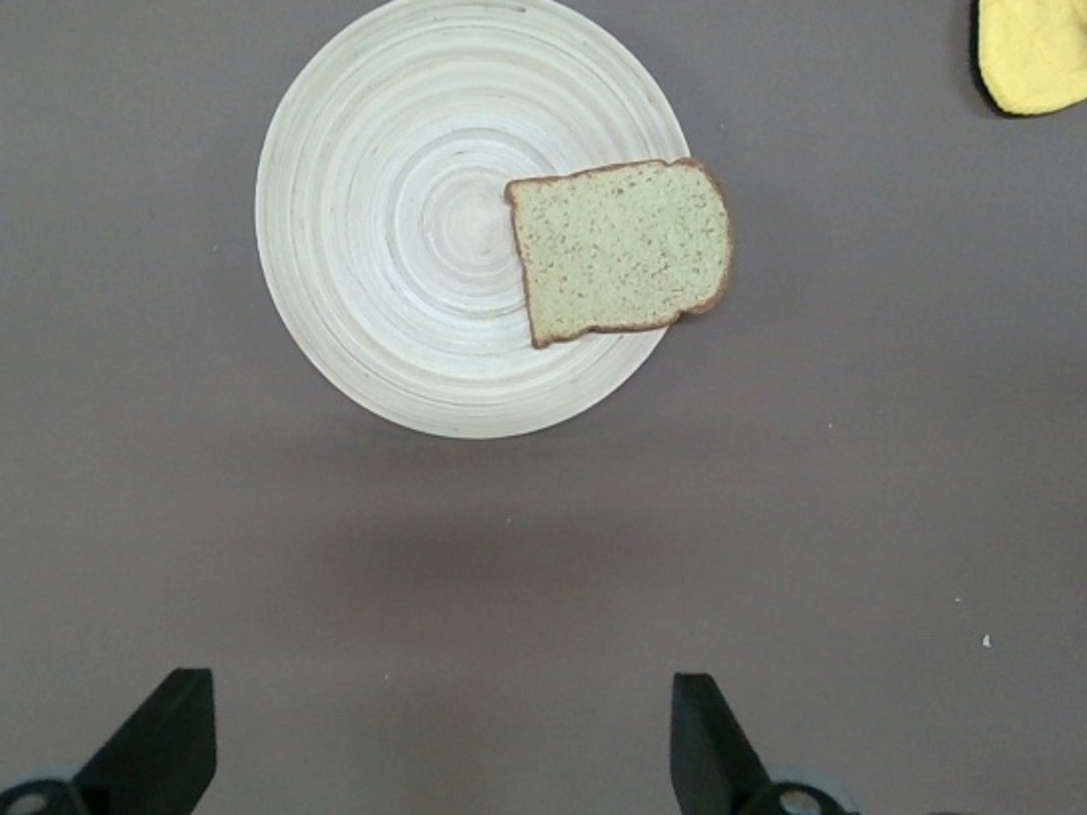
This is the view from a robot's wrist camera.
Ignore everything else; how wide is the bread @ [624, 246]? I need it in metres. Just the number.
0.138
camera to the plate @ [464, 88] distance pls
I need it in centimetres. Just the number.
52.1
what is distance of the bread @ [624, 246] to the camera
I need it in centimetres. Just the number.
51.2
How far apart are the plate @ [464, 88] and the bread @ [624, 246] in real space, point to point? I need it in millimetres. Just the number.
152
